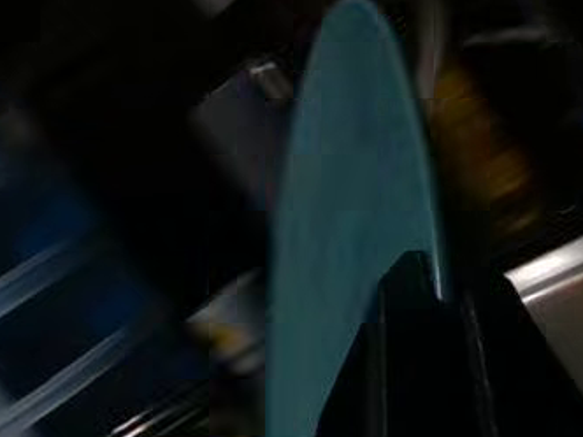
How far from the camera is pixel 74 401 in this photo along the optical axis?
2.271 ft

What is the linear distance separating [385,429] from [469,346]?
16 mm

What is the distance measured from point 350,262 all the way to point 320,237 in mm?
28

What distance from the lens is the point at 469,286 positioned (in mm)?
91

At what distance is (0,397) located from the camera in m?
0.684

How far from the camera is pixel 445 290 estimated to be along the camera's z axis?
90 mm

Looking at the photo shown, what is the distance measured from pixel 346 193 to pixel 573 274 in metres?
0.392

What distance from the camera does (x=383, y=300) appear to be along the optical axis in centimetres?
8.8

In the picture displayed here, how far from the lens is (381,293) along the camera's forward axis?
0.089 metres

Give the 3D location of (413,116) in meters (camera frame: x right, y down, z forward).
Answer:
(0.020, -0.017, 0.116)

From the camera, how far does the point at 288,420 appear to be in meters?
0.238

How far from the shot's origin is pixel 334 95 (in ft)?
0.621

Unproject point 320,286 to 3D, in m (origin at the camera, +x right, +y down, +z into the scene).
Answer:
(0.009, 0.020, 0.209)

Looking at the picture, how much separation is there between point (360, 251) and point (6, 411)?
23.65 inches

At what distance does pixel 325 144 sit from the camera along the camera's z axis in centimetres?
20.0

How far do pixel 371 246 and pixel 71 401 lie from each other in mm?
593

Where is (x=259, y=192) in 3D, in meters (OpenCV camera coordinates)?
(-0.027, -0.024, 0.637)
